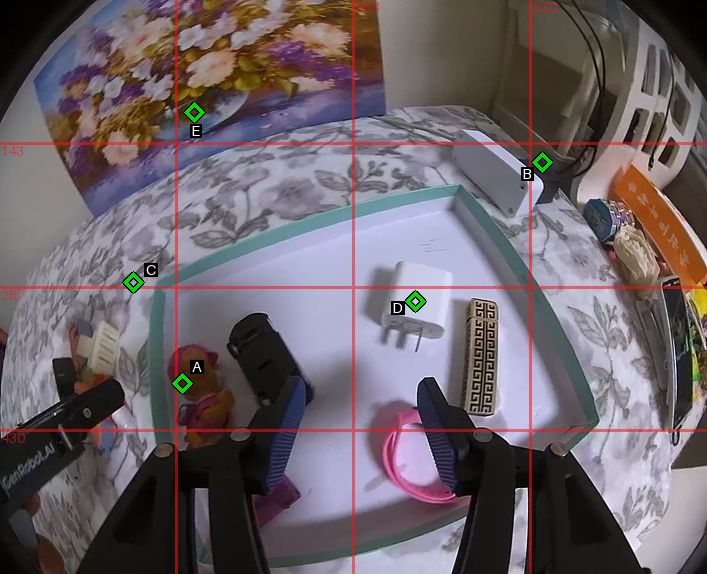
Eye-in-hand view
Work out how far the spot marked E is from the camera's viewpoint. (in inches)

The estimated depth of the spot marked E from the camera is 10.5 in.

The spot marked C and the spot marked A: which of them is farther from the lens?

Ranking the spot marked C and the spot marked A by depth, the farther comes out as the spot marked C.

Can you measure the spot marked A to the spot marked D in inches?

distance from the spot marked A to the spot marked D is roughly 6.4 in

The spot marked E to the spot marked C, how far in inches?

The spot marked C lies at a distance from the spot marked E of about 10.4 in.

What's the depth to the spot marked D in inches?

The distance between the lens and the spot marked D is 6.7 in.

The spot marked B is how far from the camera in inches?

Along the camera's viewing axis, the spot marked B is 9.2 in out.

